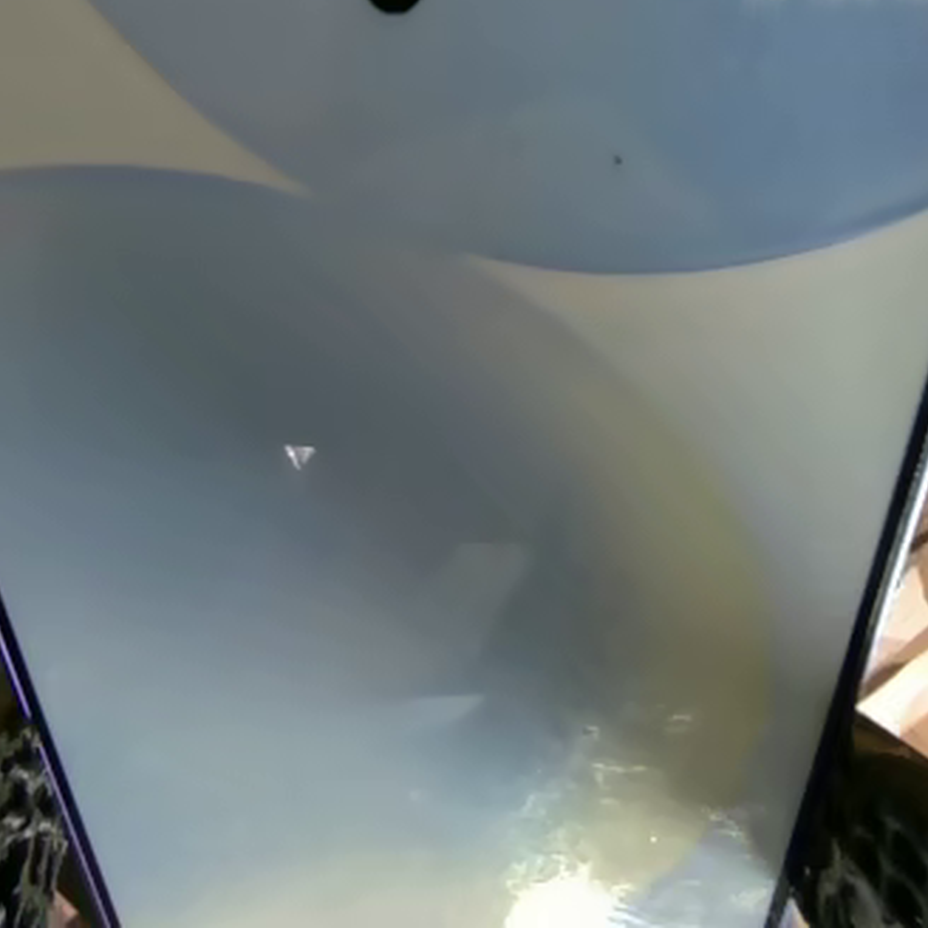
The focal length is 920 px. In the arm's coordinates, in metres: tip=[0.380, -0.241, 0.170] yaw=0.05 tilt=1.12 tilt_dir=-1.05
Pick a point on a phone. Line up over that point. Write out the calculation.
Phone: pixel (425, 236)
Going straight down, the gripper lands at: (439, 746)
Gap right in the picture ≈ 0.026 m
Gap up in the picture ≈ 0.040 m
Picture right, in the arm's axes = (cos(yaw), sin(yaw)) = (cos(0.05), sin(0.05)) = (0.999, 0.050)
Picture up, in the arm's axes = (-sin(yaw), cos(yaw)) = (-0.050, 0.999)
Move = gap right × picture right + gap up × picture up = 0.026 × (0.999, 0.050) + 0.040 × (-0.050, 0.999) = (0.024, 0.041) m
Target = tip + move = (0.380, -0.241) + (0.024, 0.041) = (0.404, -0.200) m
Length of the move = √(0.024² + 0.041²) = 0.048 m
Lined up already (within 0.02 m)? 0.048 ≥ 0.02, so no
